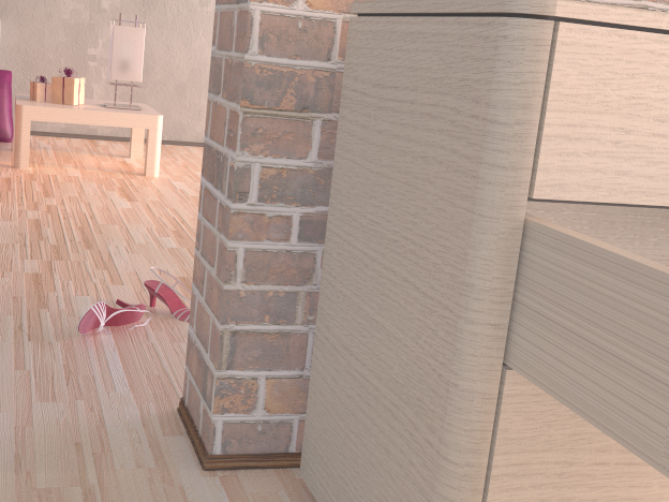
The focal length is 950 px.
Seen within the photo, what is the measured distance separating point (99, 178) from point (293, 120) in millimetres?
2452

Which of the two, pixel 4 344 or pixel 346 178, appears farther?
pixel 4 344

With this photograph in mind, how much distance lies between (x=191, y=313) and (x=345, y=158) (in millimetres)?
414

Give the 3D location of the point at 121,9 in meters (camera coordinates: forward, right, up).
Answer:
(4.56, -1.03, 1.18)

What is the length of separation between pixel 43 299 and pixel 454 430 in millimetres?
1279

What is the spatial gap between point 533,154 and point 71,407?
0.88 metres

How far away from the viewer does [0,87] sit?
13.8 feet

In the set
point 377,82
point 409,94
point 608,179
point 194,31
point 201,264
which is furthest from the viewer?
point 194,31

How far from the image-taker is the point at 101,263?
2.25m

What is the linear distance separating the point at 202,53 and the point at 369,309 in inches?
154

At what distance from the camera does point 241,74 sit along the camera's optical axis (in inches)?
45.2

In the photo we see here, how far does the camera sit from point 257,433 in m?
1.26

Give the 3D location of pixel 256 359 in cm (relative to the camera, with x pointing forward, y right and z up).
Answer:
(124, -10, -14)

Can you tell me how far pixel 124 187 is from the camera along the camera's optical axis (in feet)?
11.0

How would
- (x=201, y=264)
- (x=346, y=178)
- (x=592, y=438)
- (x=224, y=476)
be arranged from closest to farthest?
(x=592, y=438) → (x=346, y=178) → (x=224, y=476) → (x=201, y=264)

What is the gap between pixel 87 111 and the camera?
3.53 m

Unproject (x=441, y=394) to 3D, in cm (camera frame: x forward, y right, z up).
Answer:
(85, 9, -13)

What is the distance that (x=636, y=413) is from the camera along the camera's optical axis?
2.15ft

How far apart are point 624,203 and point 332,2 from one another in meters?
0.50

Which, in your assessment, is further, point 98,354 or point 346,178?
point 98,354

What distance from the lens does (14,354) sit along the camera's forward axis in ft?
5.19

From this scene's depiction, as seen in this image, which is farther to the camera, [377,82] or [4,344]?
[4,344]

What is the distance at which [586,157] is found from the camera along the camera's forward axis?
2.60 feet
